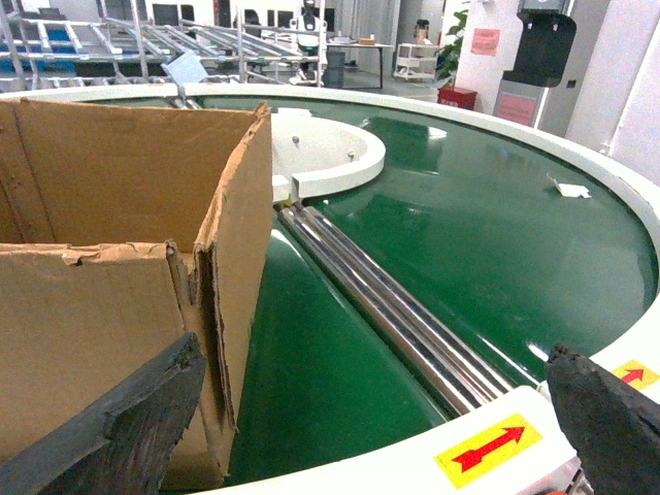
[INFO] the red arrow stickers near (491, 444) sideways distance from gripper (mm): right 97
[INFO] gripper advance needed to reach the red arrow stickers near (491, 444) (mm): 104
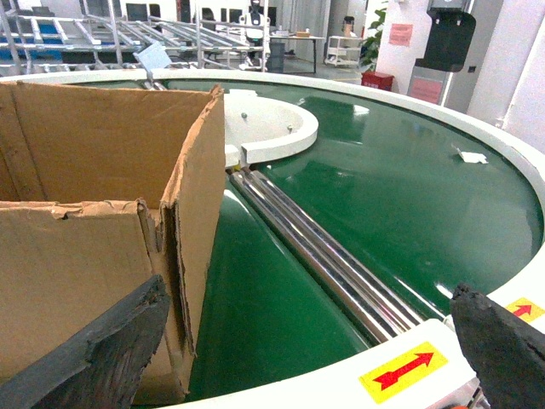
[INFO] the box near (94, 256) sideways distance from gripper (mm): left 110
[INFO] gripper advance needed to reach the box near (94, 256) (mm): 73
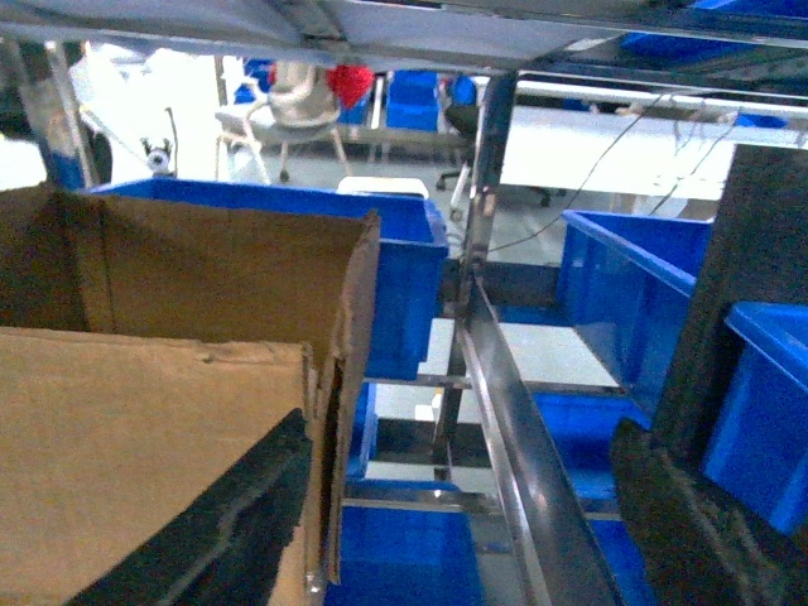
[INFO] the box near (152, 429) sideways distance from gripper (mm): left 122
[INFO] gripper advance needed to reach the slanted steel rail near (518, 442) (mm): 305
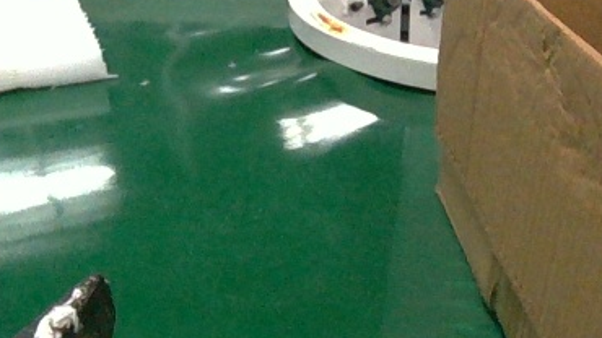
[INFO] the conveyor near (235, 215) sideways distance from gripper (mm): left 82
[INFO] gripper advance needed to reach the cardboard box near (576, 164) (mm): 154
